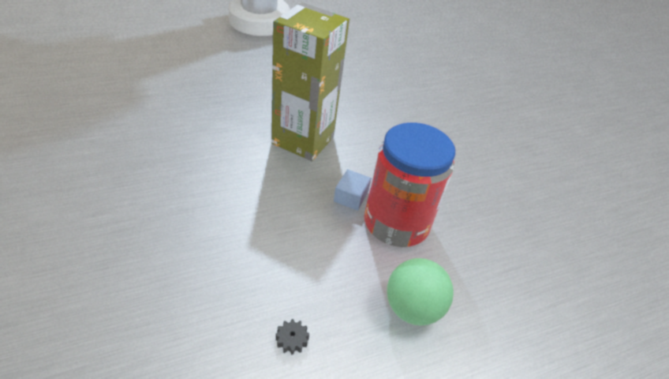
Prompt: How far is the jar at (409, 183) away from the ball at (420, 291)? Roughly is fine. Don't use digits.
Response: twelve centimetres

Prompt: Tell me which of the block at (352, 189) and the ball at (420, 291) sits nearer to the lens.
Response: the ball

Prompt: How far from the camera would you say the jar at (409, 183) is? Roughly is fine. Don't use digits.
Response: fifty-three centimetres

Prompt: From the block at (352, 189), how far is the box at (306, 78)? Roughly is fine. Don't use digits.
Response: fifteen centimetres

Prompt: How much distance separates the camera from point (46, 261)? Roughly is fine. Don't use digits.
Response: fifty-four centimetres

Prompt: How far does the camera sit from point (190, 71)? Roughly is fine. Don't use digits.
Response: eighty-four centimetres

